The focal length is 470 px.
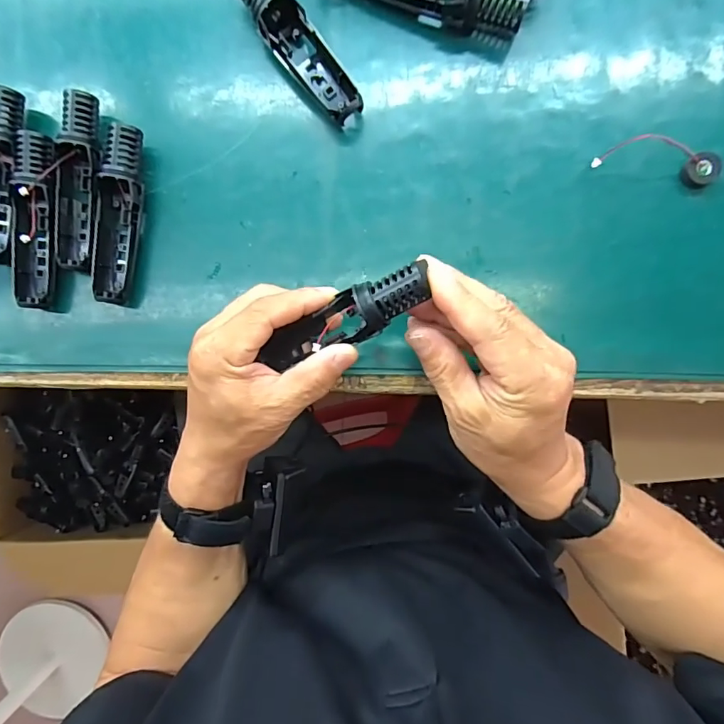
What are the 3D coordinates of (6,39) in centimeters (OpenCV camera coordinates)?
(-27.4, -24.7, 35.2)

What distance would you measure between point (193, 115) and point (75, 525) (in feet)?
2.685

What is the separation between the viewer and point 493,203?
0.345m

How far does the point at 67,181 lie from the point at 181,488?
236 millimetres

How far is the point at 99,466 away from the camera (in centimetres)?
84.5

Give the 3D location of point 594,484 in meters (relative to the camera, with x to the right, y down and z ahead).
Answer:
(0.140, 0.075, 0.300)

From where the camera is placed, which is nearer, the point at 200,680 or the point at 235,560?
the point at 200,680

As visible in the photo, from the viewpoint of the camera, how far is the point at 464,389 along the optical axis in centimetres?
27.8

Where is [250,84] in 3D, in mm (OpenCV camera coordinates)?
(-83, -201, 348)

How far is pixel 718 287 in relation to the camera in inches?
13.38

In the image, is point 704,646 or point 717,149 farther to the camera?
point 717,149

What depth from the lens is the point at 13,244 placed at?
0.329 meters

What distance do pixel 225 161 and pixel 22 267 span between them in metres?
0.171

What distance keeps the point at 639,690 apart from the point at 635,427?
0.798 m

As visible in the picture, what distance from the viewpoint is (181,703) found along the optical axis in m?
0.254

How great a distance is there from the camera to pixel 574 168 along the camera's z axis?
34.4 centimetres

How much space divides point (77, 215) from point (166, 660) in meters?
0.328

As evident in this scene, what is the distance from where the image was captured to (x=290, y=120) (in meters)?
0.348

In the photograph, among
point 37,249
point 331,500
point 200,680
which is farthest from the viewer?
point 331,500

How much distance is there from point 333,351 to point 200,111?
0.217 m

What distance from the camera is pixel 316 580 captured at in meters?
0.340

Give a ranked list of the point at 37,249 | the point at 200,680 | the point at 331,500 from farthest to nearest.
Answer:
the point at 331,500 → the point at 37,249 → the point at 200,680

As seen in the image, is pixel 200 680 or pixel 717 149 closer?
pixel 200 680
